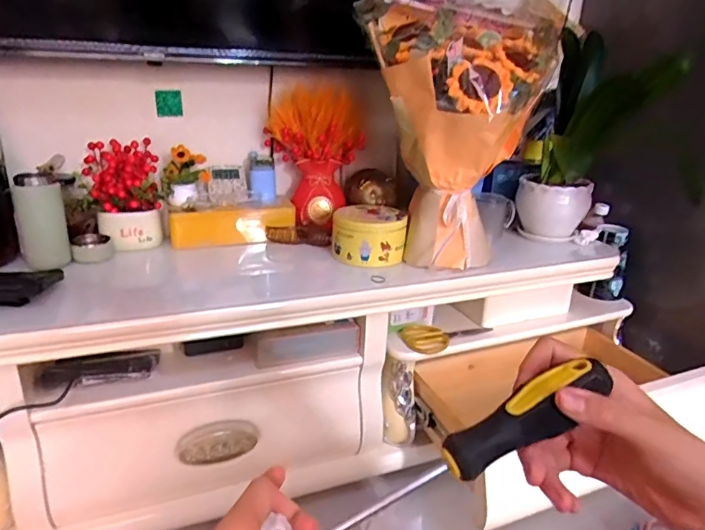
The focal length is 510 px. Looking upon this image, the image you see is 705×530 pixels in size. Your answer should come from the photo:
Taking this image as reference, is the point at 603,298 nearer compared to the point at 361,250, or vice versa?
the point at 361,250

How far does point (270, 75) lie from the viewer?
3.157ft

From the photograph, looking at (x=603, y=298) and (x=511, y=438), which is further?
(x=603, y=298)

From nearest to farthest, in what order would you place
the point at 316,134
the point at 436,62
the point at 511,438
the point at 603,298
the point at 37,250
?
the point at 511,438, the point at 436,62, the point at 37,250, the point at 316,134, the point at 603,298

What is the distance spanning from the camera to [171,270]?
100.5 centimetres

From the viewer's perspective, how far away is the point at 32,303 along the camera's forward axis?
69.4 centimetres

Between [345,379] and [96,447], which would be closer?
[96,447]

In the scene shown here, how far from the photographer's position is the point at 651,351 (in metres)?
1.179

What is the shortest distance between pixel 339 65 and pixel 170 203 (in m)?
0.412

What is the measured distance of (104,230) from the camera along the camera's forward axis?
2.895ft

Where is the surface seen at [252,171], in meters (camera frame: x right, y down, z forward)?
(-0.201, -0.188, 1.016)

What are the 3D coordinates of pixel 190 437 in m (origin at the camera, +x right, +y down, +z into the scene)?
(-0.258, 0.274, 0.807)

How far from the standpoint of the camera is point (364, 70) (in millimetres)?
949

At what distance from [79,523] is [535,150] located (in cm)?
111.0

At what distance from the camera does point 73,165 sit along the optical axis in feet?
3.007

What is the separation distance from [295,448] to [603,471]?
26.41 inches

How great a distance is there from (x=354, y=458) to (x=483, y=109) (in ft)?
2.111

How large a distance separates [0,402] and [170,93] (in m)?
0.570

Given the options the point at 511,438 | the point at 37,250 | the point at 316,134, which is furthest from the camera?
the point at 316,134

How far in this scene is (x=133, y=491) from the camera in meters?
0.808

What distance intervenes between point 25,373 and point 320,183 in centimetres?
58.2

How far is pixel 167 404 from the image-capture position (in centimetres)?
79.4

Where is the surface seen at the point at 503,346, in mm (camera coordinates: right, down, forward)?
(301, 161, 1010)
